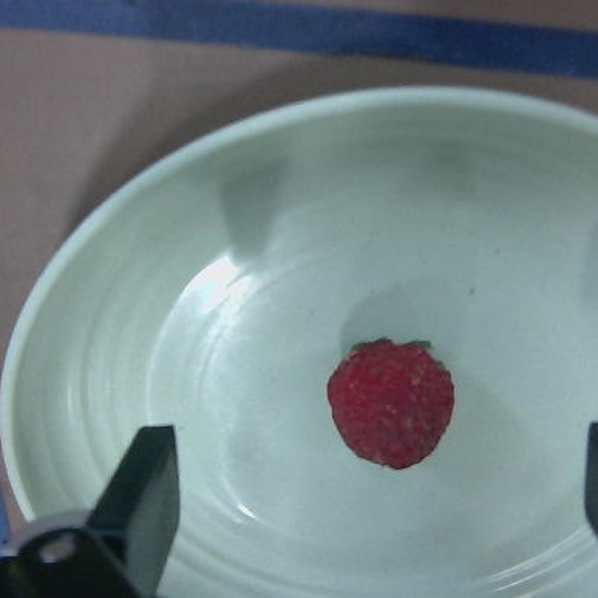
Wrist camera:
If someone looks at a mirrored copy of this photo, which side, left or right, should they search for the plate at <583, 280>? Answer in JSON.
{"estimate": "left"}
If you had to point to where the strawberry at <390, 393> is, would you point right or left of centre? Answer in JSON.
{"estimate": "right"}
